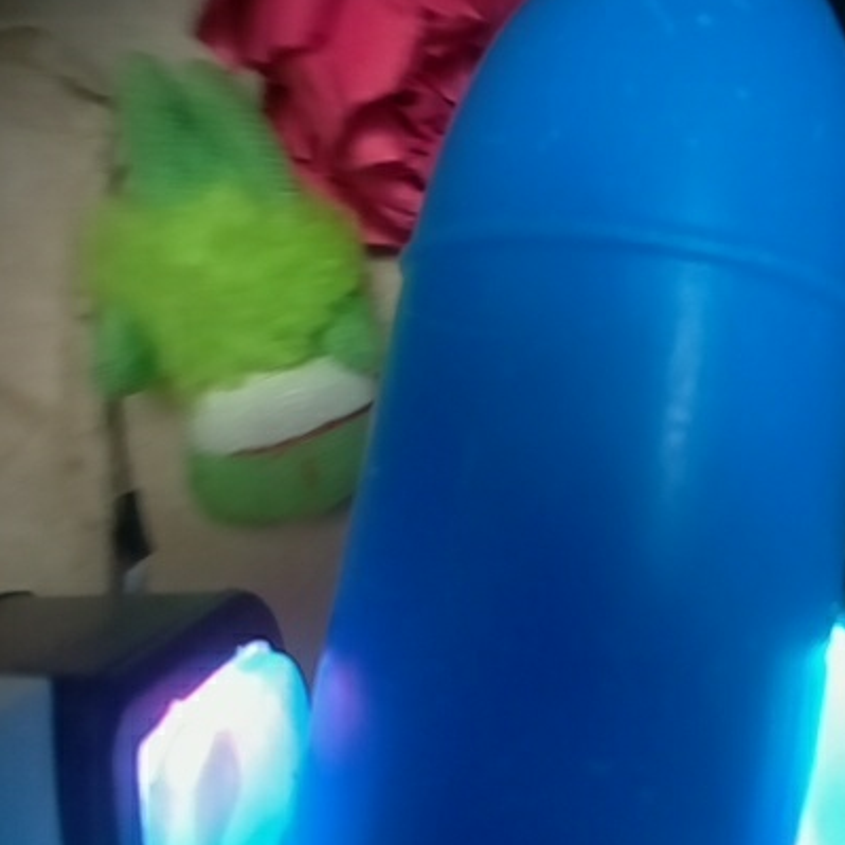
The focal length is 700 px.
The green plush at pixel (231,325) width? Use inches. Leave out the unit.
1.8

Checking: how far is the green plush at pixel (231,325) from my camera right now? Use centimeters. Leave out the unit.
10.6

